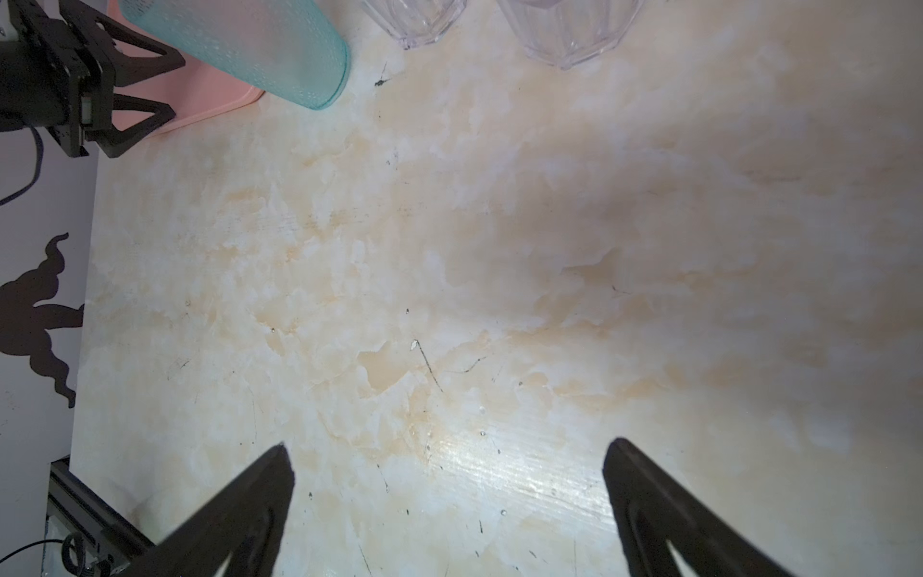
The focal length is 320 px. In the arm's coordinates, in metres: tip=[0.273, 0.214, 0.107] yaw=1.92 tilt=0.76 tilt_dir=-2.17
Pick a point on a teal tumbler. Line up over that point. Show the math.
Teal tumbler: at (274, 43)
Where the gripper would land: (527, 394)
Error right in the image ≈ -0.131 m
Error up in the image ≈ 0.197 m
Image right, in the arm's axes = (cos(yaw), sin(yaw)) = (cos(1.92), sin(1.92)) = (-0.342, 0.940)
Image up, in the arm's axes = (-sin(yaw), cos(yaw)) = (-0.940, -0.342)
Move = error right × image right + error up × image up = -0.131 × (-0.342, 0.940) + 0.197 × (-0.940, -0.342) = (-0.140, -0.191) m
New position = tip + move = (0.273, 0.214) + (-0.140, -0.191) = (0.133, 0.023) m
Length of the move = √((-0.140)² + (-0.191)²) = 0.237 m
Lined up to begin with (within 0.02 m)? 0.237 ≥ 0.02, so no
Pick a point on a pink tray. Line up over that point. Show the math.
Pink tray: at (197, 103)
Where the gripper would land: (527, 394)
Error right in the image ≈ -0.351 m
Error up in the image ≈ 0.261 m
Image right, in the arm's axes = (cos(yaw), sin(yaw)) = (cos(1.92), sin(1.92)) = (-0.342, 0.940)
Image up, in the arm's axes = (-sin(yaw), cos(yaw)) = (-0.940, -0.342)
Move = error right × image right + error up × image up = -0.351 × (-0.342, 0.940) + 0.261 × (-0.940, -0.342) = (-0.125, -0.419) m
New position = tip + move = (0.273, 0.214) + (-0.125, -0.419) = (0.148, -0.205) m
Length of the move = √((-0.125)² + (-0.419)²) = 0.437 m
Lined up to begin with (within 0.02 m)? 0.437 ≥ 0.02, so no
